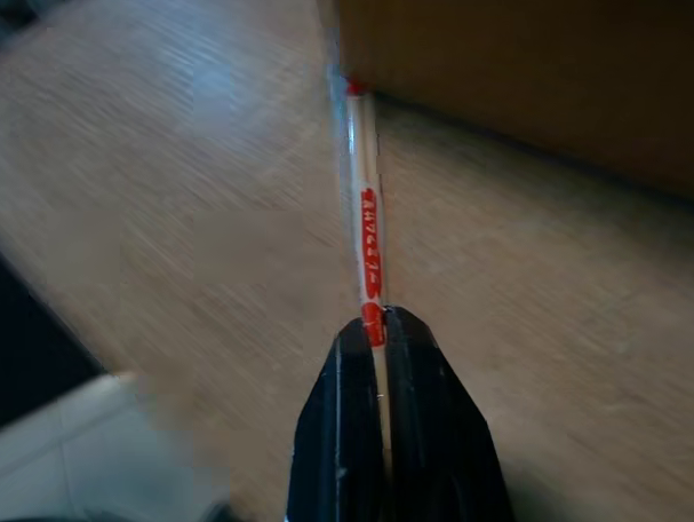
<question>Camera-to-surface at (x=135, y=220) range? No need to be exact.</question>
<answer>14cm</answer>
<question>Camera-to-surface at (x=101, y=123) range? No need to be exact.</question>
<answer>16cm</answer>
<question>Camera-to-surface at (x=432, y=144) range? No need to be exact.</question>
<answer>13cm</answer>
